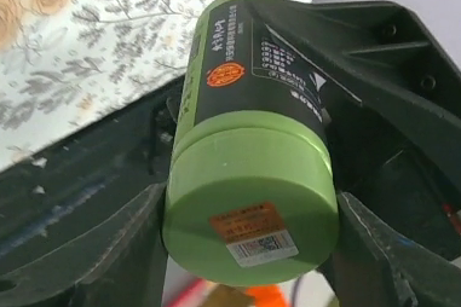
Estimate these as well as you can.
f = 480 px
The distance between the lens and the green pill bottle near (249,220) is 0.13 m.
